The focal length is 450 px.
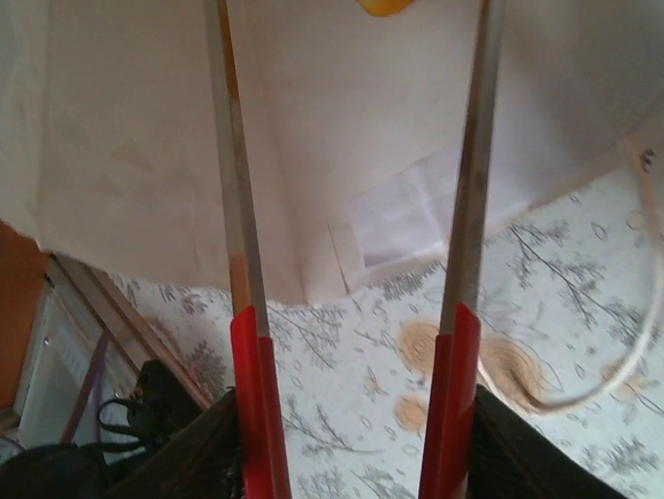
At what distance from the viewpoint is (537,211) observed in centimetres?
20.1

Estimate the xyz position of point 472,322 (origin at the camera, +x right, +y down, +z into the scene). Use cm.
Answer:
(2.8, 1.4, 8.7)

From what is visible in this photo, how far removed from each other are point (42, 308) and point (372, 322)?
44.7cm

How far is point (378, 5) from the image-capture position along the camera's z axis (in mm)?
228

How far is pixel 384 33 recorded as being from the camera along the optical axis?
250 mm

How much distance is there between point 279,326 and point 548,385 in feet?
0.554

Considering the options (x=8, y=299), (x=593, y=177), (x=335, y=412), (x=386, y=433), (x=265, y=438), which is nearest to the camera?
(x=265, y=438)

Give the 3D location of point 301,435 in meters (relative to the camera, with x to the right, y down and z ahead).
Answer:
(-0.020, 0.122, 0.289)

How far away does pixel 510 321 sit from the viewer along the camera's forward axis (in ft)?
0.685

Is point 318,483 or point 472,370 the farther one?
point 318,483

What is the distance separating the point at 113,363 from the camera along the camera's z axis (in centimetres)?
42.6

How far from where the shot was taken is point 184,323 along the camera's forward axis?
365 millimetres

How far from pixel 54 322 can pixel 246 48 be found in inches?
15.45

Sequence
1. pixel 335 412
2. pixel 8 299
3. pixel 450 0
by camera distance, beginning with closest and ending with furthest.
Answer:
pixel 450 0 → pixel 335 412 → pixel 8 299

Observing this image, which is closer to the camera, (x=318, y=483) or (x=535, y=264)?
(x=535, y=264)

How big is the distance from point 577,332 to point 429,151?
113 millimetres

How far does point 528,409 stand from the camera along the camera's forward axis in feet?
0.668

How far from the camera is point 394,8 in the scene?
23.0 centimetres

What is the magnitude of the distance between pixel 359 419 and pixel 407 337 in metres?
0.062

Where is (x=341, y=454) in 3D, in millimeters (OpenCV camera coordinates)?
(6, 126, 270)

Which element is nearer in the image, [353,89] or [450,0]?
[450,0]

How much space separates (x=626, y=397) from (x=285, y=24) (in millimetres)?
277

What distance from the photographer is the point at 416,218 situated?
0.238 m
